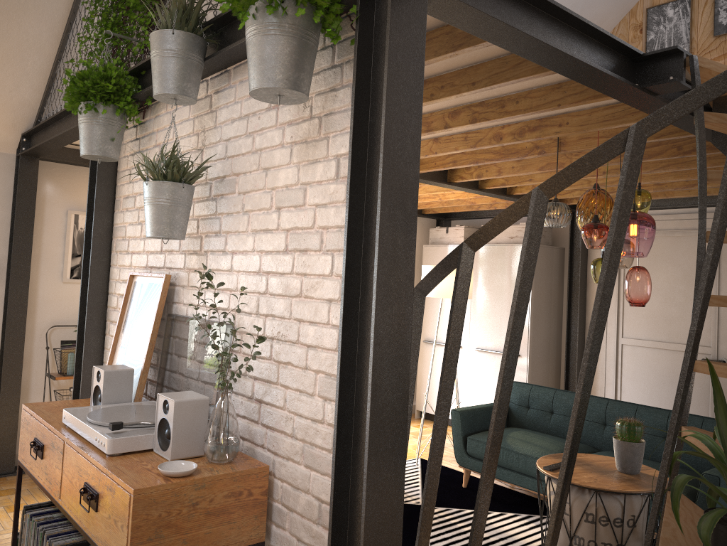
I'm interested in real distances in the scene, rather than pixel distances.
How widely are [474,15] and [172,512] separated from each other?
5.47ft

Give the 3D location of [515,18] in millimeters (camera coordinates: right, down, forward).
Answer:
(487, -730, 2023)

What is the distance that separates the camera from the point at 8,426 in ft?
15.1

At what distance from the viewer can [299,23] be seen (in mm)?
1736

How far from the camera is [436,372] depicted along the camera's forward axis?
7.05 metres

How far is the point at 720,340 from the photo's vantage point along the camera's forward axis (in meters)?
5.36

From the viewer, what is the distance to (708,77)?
253 cm

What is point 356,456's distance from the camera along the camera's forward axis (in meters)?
1.64

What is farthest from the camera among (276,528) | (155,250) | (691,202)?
(691,202)

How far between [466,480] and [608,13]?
4537mm

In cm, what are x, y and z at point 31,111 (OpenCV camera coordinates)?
(-241, -97, 457)

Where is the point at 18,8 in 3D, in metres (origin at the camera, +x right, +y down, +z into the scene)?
(-2.18, -1.50, 3.97)

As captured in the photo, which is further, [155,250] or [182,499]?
[155,250]

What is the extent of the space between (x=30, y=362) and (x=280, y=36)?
164 inches

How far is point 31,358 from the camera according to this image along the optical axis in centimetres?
486

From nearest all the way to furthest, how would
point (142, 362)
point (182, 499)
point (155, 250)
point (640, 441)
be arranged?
point (182, 499) → point (142, 362) → point (155, 250) → point (640, 441)

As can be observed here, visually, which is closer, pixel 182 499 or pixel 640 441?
pixel 182 499

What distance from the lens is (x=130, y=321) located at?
2820mm

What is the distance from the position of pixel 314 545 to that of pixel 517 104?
7.01 feet

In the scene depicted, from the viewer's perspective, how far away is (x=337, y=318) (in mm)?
1808

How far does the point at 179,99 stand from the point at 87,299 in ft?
4.58

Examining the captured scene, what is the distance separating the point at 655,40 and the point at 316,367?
18.1 ft

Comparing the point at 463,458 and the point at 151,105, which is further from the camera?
the point at 463,458
